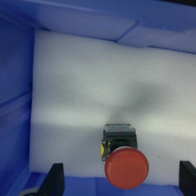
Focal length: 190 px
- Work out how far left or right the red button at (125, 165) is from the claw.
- 0.5cm to the right
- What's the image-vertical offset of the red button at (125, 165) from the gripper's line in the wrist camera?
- 0.1cm up
